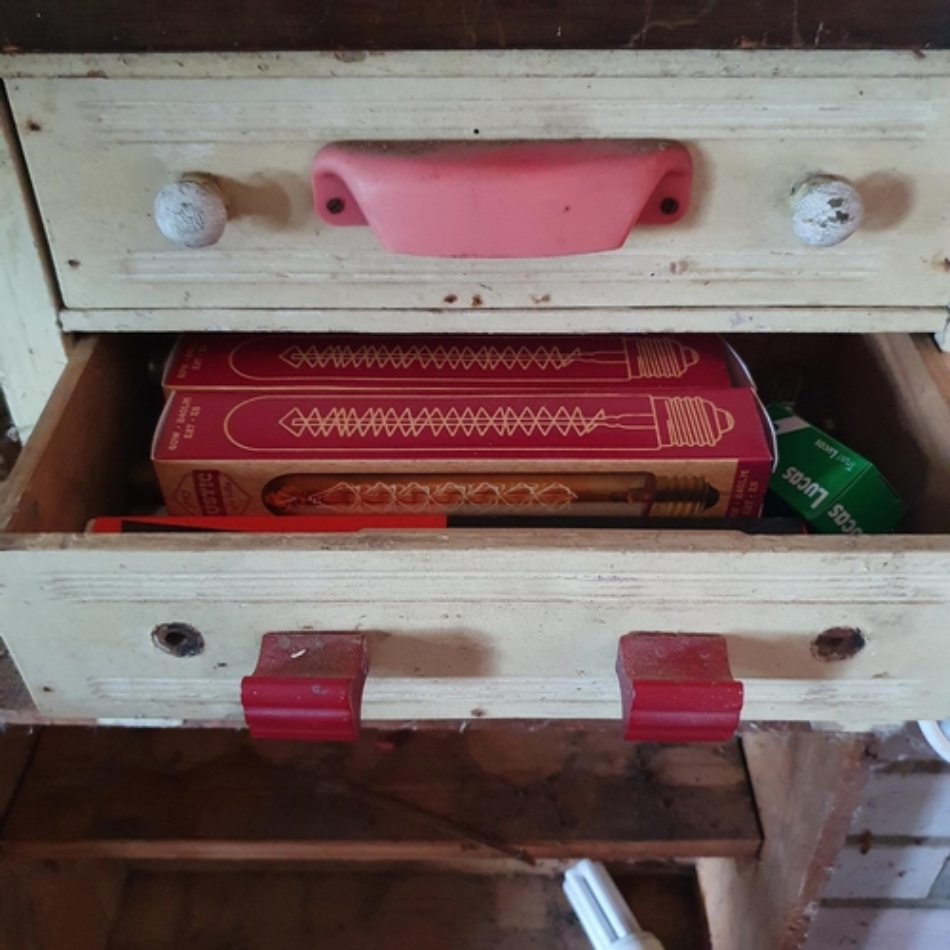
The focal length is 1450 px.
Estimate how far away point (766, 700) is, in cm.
52.4
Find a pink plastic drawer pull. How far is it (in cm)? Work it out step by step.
Position in the image: (500, 194)
Edge pixels: (314, 194), (686, 194)
Span in the image = 686 - 314 = 372 px
Real span ≈ 12.6 cm
Depth = focal length · real span / span in the image = 1450 · 12.6 / 372 = 49.1 cm
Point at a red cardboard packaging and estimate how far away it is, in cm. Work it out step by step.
Position in the image: (466, 451)
Edge pixels: (152, 451), (768, 451)
Span in the image = 768 - 152 = 616 px
Real span ≈ 23.1 cm
Depth = focal length · real span / span in the image = 1450 · 23.1 / 616 = 54.4 cm
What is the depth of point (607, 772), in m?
0.775
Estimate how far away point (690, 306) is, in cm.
53.6
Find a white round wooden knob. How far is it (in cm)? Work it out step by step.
Position in the image: (825, 211)
Edge pixels: (795, 228), (857, 194)
Span in the image = √((857 - 795)² + (228 - 194)²) = 71 px
Real span ≈ 2.4 cm
Depth = focal length · real span / span in the image = 1450 · 2.4 / 71 = 49.0 cm
